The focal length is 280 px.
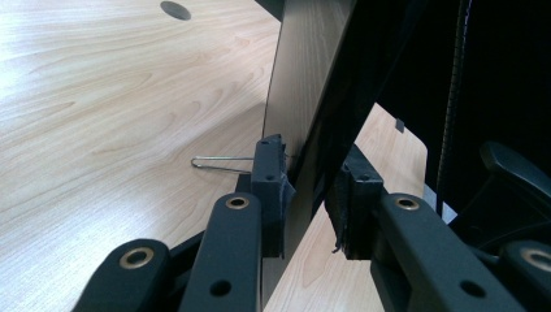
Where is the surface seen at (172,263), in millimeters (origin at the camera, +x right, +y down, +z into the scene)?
(-24, 24, 64)

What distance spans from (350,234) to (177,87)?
321 mm

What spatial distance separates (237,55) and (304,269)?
345 mm

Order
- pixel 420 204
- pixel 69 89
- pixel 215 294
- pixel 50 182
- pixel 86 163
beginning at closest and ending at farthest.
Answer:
pixel 215 294, pixel 420 204, pixel 50 182, pixel 86 163, pixel 69 89

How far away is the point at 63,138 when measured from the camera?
0.24 meters

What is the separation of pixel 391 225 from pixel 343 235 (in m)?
0.02

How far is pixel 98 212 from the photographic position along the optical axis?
22.1cm

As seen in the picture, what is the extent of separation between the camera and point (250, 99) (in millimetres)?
408

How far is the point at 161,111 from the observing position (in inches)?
12.37

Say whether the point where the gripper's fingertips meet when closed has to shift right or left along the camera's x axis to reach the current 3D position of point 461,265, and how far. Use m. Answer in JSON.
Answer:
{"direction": "right", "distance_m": 0.026}

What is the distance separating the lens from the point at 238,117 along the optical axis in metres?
0.37

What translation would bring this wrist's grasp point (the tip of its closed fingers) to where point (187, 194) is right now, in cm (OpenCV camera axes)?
(-9.4, 3.5, 15.8)

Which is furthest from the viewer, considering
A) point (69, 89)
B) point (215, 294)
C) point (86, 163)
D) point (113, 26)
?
point (113, 26)

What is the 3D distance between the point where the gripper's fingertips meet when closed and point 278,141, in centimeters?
1.2

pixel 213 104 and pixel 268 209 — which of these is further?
pixel 213 104

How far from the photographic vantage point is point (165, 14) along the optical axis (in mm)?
432

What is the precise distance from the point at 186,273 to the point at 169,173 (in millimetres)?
222

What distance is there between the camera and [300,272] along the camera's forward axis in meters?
0.28

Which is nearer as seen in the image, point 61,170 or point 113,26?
point 61,170

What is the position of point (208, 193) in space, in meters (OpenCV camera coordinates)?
(-0.067, 0.037, 0.281)

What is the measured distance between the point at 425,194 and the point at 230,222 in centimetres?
51.5

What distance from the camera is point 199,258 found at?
5.6 cm

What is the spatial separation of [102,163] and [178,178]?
0.07 m

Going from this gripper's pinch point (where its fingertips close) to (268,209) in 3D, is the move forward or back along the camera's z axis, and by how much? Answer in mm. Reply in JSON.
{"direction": "back", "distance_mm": 30}

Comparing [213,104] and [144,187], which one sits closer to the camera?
[144,187]

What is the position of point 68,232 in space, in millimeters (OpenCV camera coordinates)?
(-151, 55, 204)

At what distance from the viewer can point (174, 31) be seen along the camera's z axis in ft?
1.37
